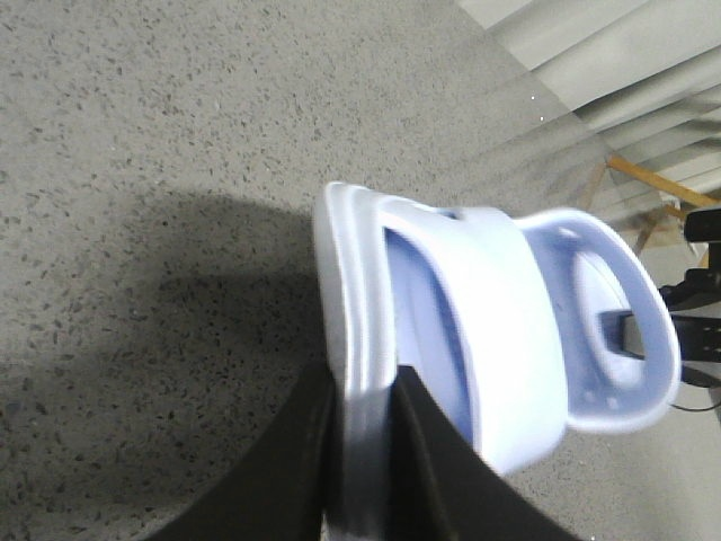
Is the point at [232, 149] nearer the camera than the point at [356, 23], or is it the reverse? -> point at [232, 149]
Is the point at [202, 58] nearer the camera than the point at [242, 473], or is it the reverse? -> point at [242, 473]
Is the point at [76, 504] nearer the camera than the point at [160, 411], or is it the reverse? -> point at [76, 504]
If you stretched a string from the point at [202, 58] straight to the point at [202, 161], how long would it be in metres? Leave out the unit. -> 0.050
